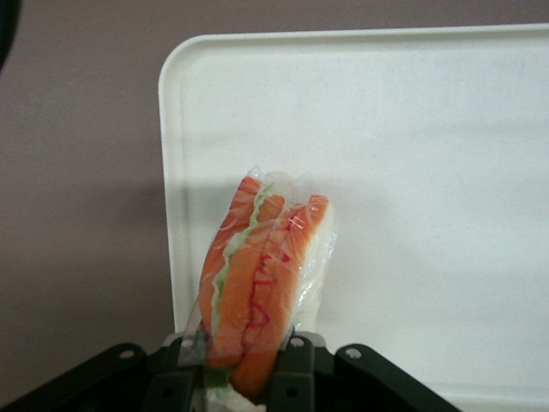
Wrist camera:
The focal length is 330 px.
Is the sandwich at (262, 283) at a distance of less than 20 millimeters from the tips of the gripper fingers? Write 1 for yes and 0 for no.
0

